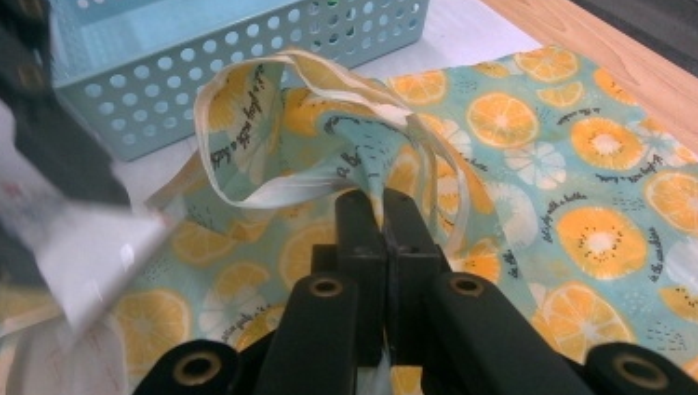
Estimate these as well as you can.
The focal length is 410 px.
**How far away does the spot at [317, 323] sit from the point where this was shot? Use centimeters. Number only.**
6

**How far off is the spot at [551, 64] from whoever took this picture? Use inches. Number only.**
13

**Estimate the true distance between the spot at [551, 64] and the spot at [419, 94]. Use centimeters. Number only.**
11

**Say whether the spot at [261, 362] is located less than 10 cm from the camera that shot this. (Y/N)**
Y.

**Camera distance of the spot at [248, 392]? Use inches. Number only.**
2

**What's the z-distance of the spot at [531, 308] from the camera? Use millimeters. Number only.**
225

